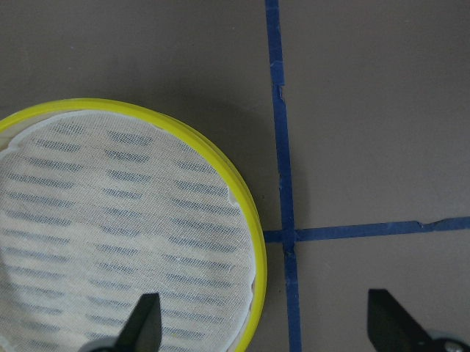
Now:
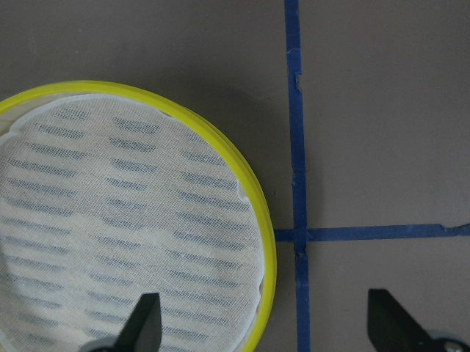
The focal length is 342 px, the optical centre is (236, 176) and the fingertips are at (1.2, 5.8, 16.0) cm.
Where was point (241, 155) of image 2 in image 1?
[231, 162]
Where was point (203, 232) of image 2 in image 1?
[197, 237]
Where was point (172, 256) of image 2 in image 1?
[168, 260]
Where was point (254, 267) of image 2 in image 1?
[245, 267]
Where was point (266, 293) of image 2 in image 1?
[258, 291]
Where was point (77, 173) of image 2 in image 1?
[74, 184]
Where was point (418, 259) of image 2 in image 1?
[399, 254]
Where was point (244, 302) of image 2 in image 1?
[237, 301]
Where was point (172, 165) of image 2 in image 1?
[165, 174]
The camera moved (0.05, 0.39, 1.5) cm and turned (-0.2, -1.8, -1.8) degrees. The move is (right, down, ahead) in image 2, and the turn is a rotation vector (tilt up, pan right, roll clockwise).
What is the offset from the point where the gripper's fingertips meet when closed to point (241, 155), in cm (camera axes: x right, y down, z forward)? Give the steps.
Same point in image 1: (231, 162)
Lens distortion: small
Without the rotation = (231, 162) rotated by (0.2, 1.8, 1.8) degrees = (242, 161)
Disparity in y = 161 − 155 = 6 px, too small to triangulate
Depth ≈ 23.2 cm
Right of the camera = (x − centre x) × depth / focal length = (241 − 236) × 23.2 / 342 = 0.3 cm
Down from the camera = (y − centre y) × depth / focal length = (155 − 176) × 23.2 / 342 = -1.4 cm
Offset = (right, down, depth) − fingertips = (0.3, -1.4, 23.2) − (1.2, 5.8, 16.0) = (-0.9, -7.2, 7.2) cm
Between the fingers? no
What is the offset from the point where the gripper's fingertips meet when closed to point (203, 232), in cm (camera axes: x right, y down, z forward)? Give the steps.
Same point in image 1: (197, 237)
Lens distortion: small
Without the rotation = (197, 237) rotated by (0.2, 1.8, 1.8) degrees = (206, 234)
Disparity in x = 206 − 203 = 3 px, too small to triangulate
Depth ≈ 23.4 cm
Right of the camera = (x − centre x) × depth / focal length = (203 − 236) × 23.4 / 342 = -2.3 cm
Down from the camera = (y − centre y) × depth / focal length = (232 − 176) × 23.4 / 342 = 3.8 cm
Offset = (right, down, depth) − fingertips = (-2.3, 3.8, 23.4) − (1.2, 5.8, 16.0) = (-3.5, -2.0, 7.4) cm
Between the fingers? no
